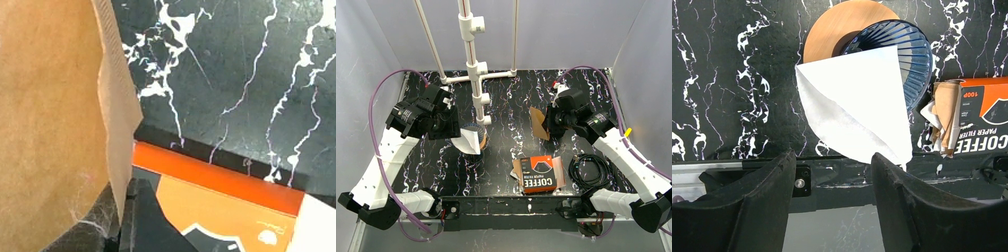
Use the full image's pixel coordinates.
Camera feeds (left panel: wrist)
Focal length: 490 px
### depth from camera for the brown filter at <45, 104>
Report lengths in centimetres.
I'd estimate 12.3 centimetres.

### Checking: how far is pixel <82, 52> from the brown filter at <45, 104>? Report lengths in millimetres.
Approximately 17 millimetres.

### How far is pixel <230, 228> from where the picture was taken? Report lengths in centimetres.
About 30.6 centimetres.

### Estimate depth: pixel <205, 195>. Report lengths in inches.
Close to 12.2 inches.

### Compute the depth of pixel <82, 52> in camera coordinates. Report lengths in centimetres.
11.9 centimetres from the camera.

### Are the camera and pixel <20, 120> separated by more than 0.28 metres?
No

